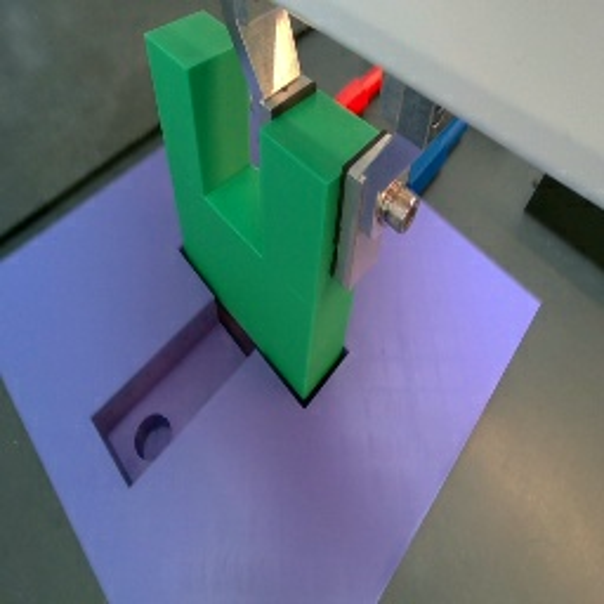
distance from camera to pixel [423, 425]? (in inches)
The camera is 7 inches from pixel [423, 425].

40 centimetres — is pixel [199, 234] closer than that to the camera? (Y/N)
Y

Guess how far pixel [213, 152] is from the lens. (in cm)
Its depth is about 16 centimetres.

